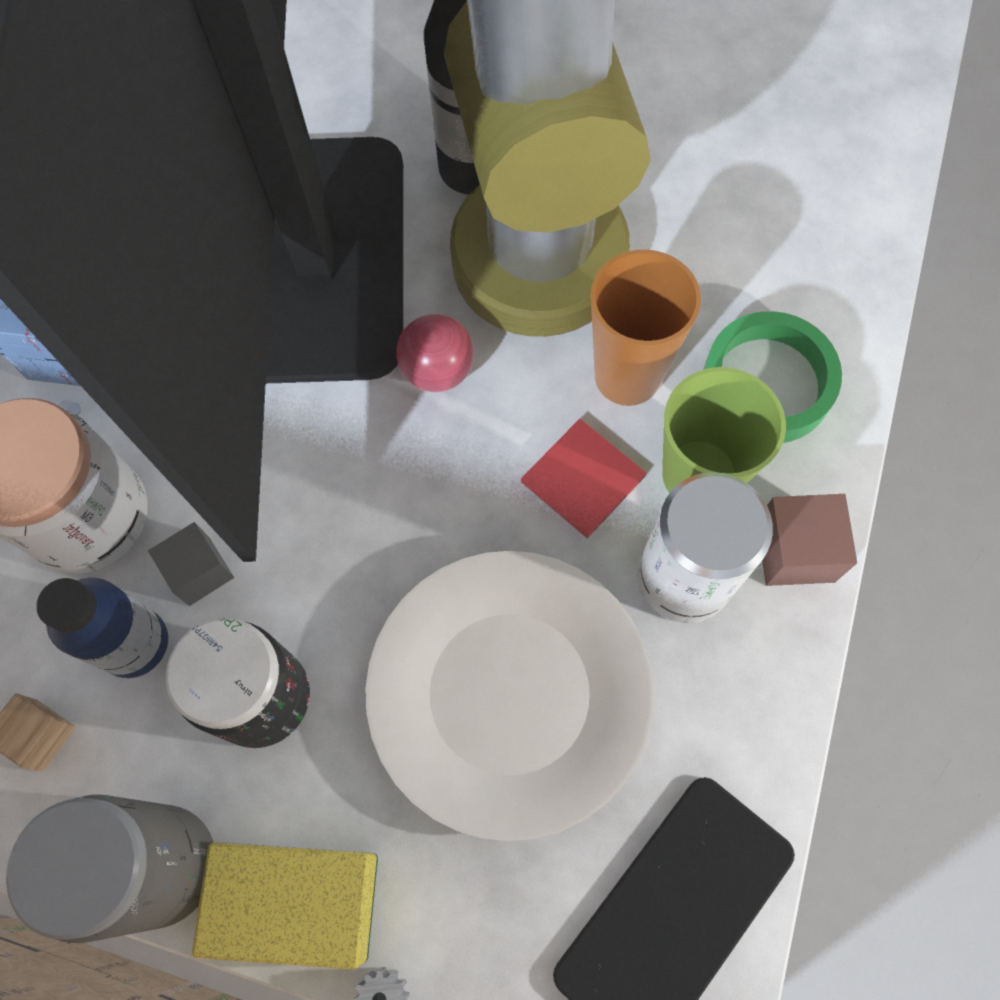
**Question:** Tell me how far into the scene the sponge at (286, 906) sits, measured from the camera. I need it in m. Leave out the unit.
**Answer:** 0.588

**Question:** Which one is closer to the lens, point (552, 123) or the plate at (509, 695), in this image?
**Answer:** point (552, 123)

**Question:** Give the depth of the jar at (65, 489) relative to the camera. I need it in m. Leave out the unit.
**Answer:** 0.606

